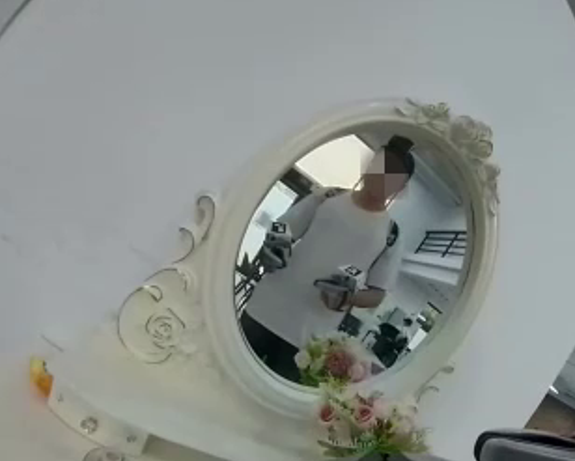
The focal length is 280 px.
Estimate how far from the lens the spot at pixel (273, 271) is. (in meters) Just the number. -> 0.495
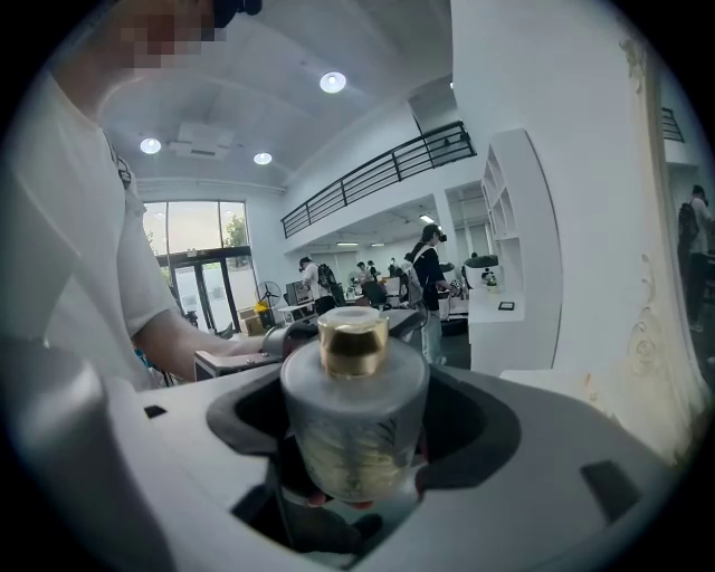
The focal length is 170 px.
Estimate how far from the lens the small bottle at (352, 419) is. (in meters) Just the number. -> 0.059
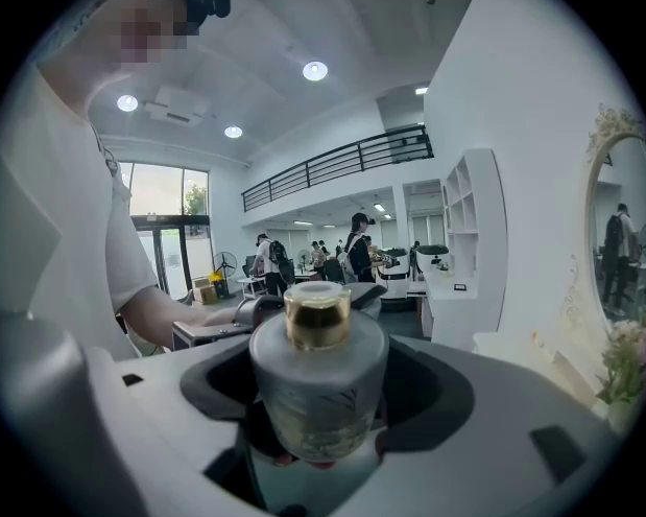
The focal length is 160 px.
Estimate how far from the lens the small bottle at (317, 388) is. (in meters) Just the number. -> 0.048
